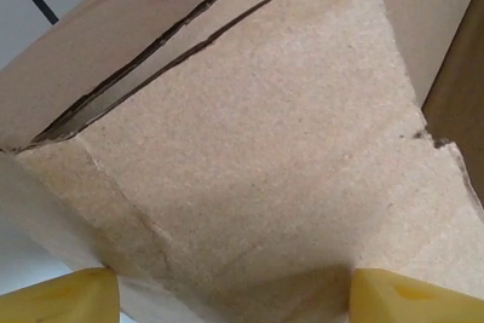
offset from gripper axis to the brown cardboard paper box at (211, 134) ... left: 0.004 meters, up: 0.037 meters
